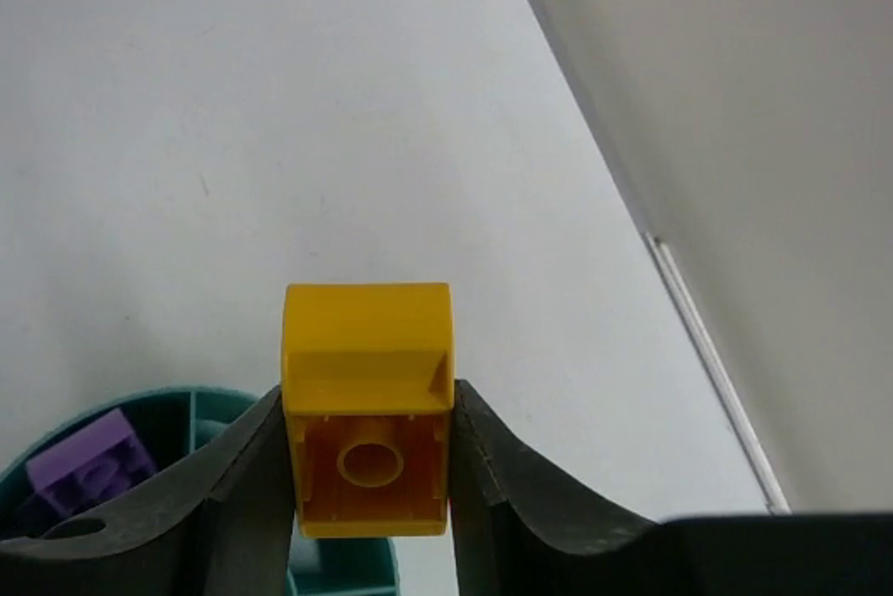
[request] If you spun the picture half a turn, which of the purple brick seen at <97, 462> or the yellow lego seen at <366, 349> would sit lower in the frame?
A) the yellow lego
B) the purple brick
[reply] A) the yellow lego
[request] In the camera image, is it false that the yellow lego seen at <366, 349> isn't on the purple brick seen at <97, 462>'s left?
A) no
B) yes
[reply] A) no
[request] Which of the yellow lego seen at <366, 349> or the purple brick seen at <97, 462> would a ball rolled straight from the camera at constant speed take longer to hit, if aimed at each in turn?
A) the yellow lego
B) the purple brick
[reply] B) the purple brick
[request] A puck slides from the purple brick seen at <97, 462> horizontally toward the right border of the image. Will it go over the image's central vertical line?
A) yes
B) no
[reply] A) yes
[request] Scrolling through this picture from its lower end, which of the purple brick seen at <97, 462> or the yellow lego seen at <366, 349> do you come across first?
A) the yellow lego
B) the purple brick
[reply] B) the purple brick
